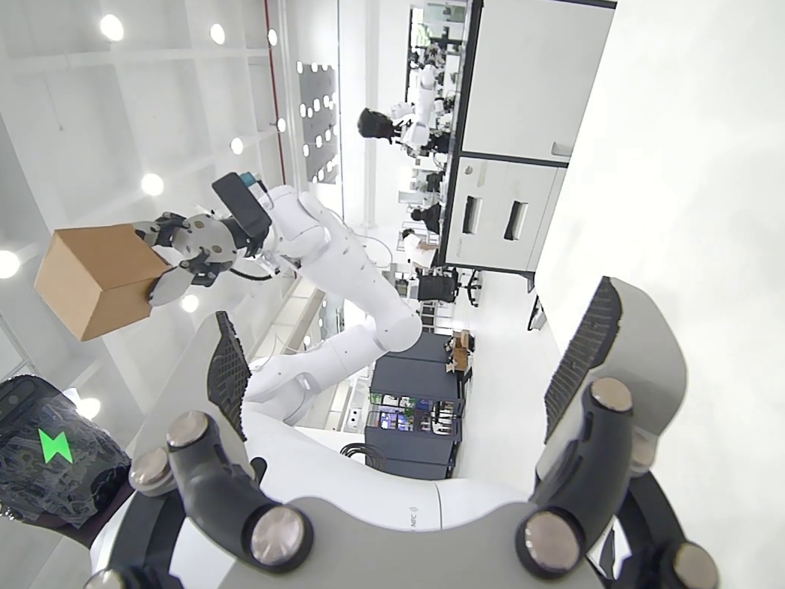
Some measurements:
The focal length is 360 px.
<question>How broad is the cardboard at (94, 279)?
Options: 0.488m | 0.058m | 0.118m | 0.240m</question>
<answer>0.118m</answer>
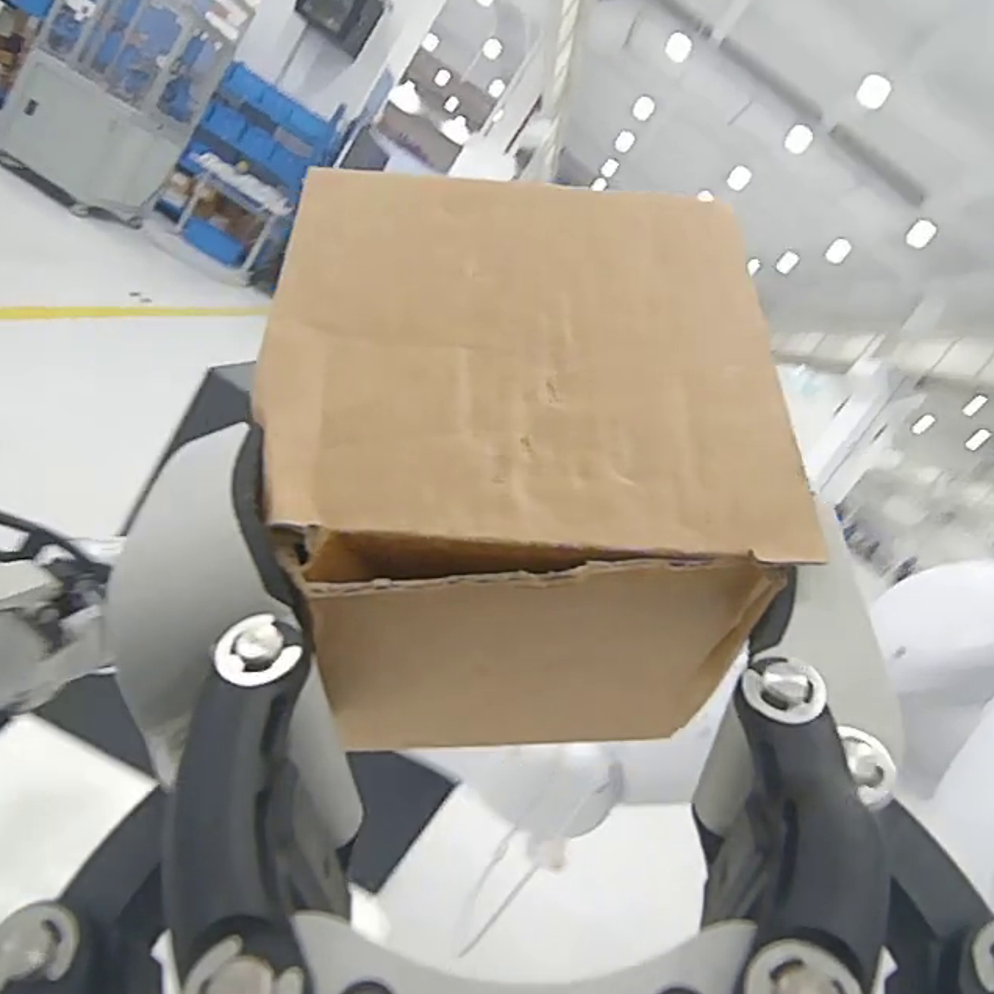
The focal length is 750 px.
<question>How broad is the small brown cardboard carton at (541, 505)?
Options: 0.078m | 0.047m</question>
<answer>0.078m</answer>
